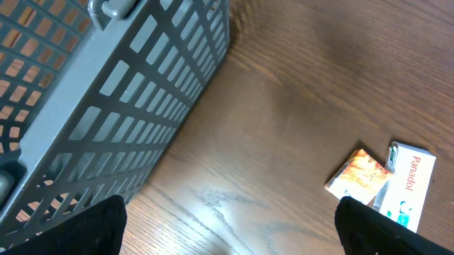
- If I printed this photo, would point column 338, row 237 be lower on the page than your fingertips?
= yes
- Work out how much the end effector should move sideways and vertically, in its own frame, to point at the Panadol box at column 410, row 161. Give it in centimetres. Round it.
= 26 right and 11 down
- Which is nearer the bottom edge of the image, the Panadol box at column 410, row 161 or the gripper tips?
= the gripper tips
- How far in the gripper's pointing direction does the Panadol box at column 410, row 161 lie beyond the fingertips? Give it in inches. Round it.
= 8
